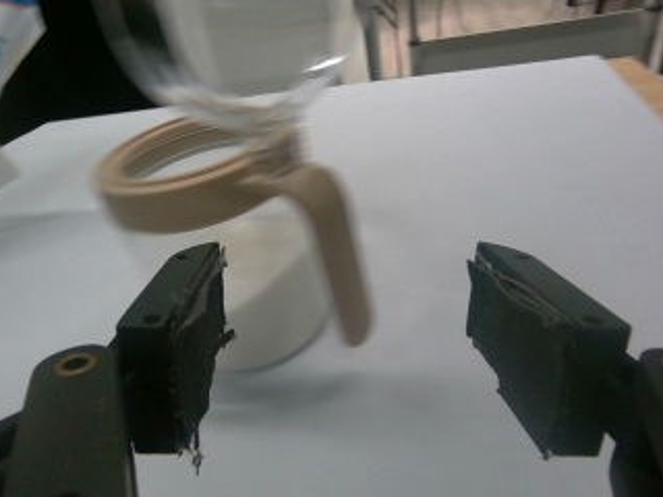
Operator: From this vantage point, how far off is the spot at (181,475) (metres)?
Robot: 0.160 m
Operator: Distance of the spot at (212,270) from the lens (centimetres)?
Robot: 9.3 cm
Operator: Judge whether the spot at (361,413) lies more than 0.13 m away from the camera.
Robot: Yes
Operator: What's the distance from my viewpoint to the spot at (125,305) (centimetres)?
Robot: 24.9 cm
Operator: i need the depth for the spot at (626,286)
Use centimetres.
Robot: 20.3 cm
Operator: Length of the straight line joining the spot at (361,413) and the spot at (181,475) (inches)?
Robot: 2.7 in
